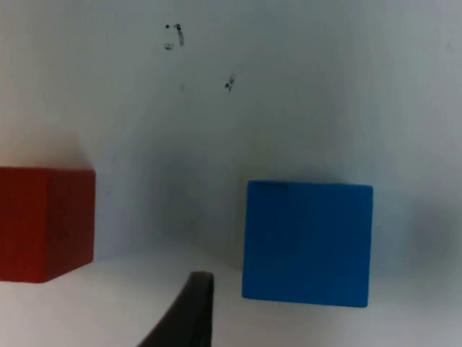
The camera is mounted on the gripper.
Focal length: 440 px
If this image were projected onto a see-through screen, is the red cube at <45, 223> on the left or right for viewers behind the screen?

Right.

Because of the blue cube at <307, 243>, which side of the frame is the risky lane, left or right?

Right.

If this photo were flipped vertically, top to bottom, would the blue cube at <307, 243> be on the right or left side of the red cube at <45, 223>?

Right.

